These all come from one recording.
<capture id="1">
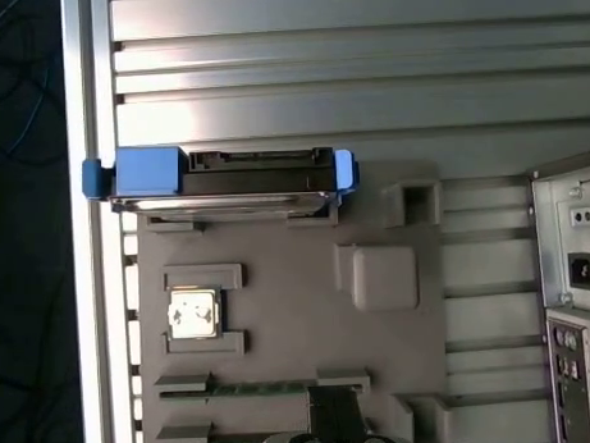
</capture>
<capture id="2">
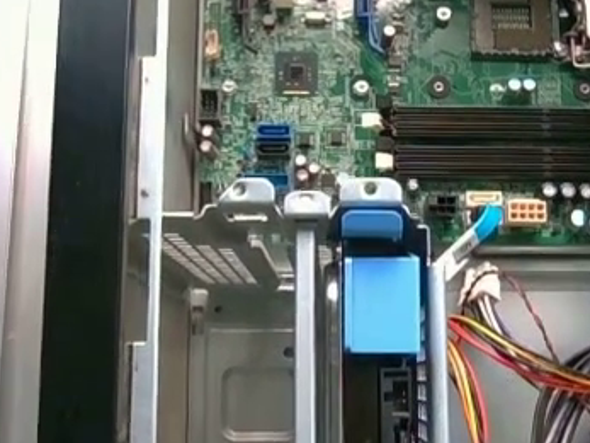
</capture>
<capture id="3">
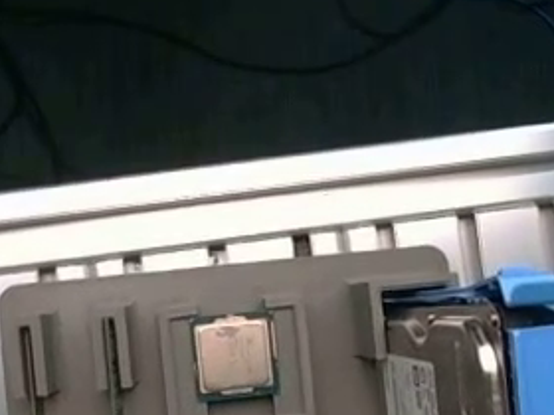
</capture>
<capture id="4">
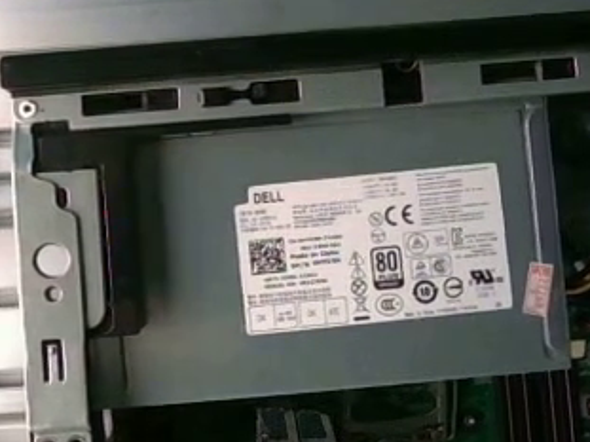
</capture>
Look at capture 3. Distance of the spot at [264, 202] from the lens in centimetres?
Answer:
37.1
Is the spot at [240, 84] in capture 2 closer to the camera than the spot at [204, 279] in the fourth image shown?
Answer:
No.
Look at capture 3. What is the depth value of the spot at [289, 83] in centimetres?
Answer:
123.4
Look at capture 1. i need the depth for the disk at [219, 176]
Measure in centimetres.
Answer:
21.7
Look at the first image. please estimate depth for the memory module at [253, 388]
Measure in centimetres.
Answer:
35.1
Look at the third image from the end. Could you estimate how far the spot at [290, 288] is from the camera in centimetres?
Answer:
33.9
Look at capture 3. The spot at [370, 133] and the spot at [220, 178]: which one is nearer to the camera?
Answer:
spot at [220, 178]
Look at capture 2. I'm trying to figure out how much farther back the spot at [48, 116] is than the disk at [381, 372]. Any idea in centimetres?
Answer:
19.1
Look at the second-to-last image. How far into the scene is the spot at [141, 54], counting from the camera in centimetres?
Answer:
121.8
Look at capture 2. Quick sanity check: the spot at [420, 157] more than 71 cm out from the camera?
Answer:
No.
